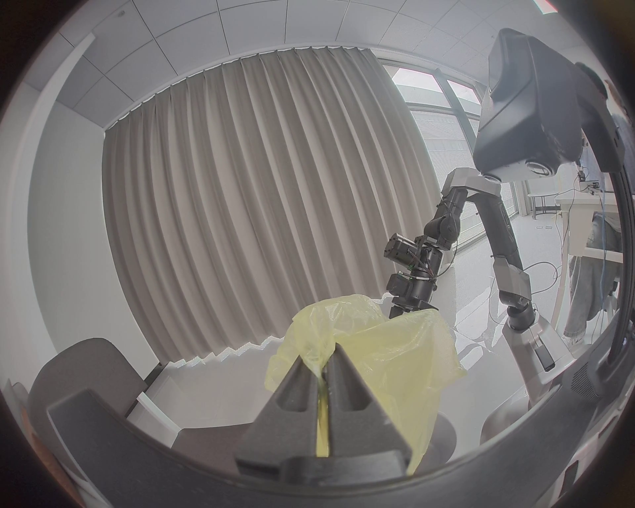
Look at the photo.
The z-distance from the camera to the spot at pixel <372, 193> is 139.3 cm.
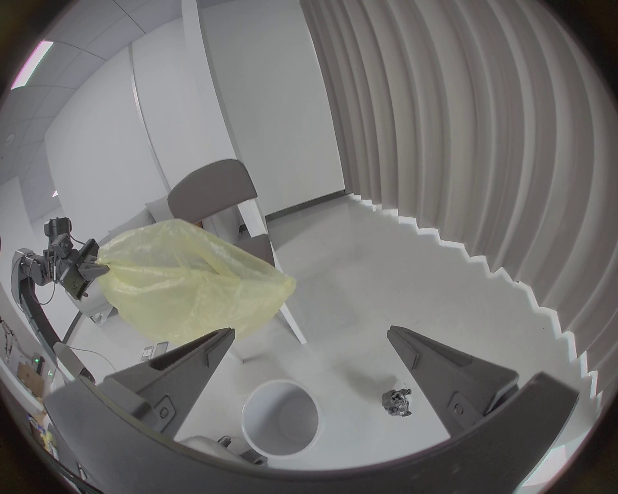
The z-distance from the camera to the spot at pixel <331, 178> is 200.1 cm.
